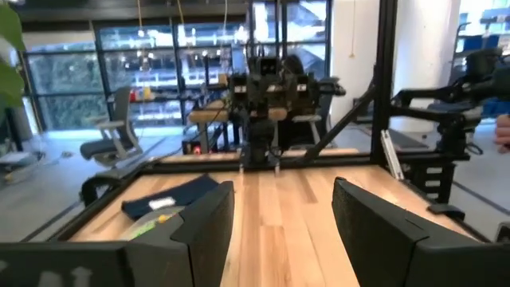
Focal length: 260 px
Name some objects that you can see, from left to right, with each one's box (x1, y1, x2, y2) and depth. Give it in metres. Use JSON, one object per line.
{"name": "wooden workbench", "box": [71, 167, 465, 287], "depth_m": 0.474}
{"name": "black office chair", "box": [80, 87, 143, 167], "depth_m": 2.560}
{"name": "dark blue cloth", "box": [122, 175, 219, 221], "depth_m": 0.622}

